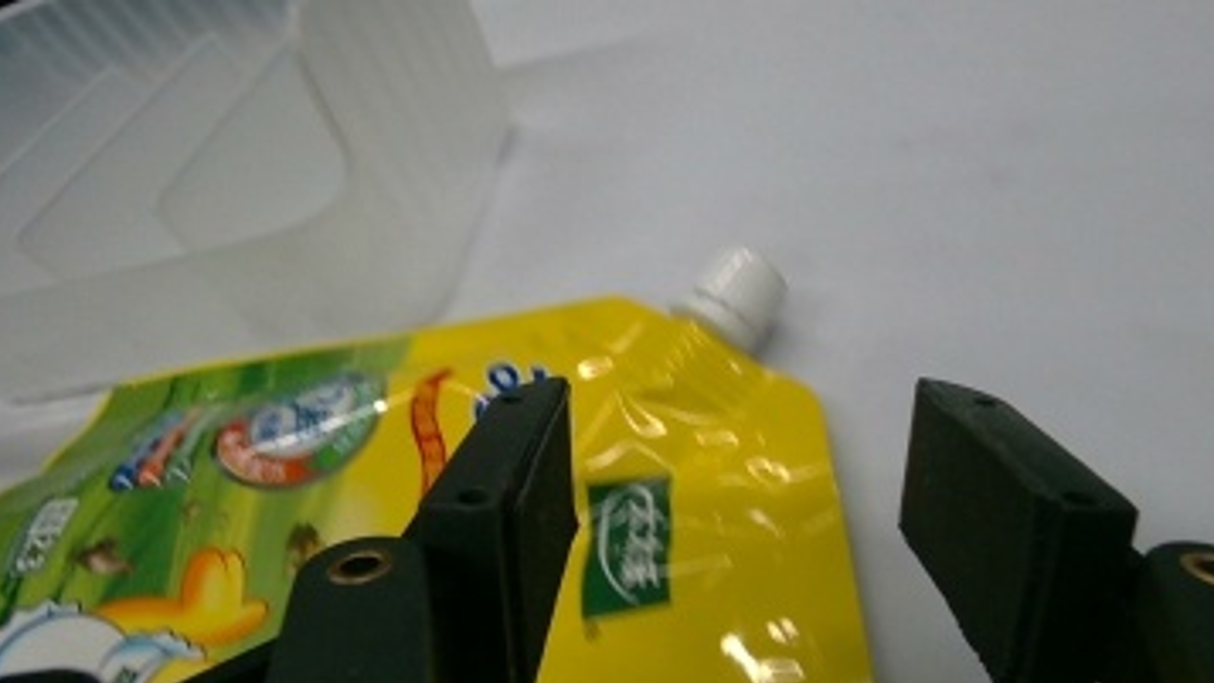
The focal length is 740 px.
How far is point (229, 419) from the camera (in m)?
0.18
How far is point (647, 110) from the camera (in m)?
0.28
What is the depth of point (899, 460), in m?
0.16
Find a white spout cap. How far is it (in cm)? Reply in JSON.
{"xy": [736, 287], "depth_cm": 17.7}
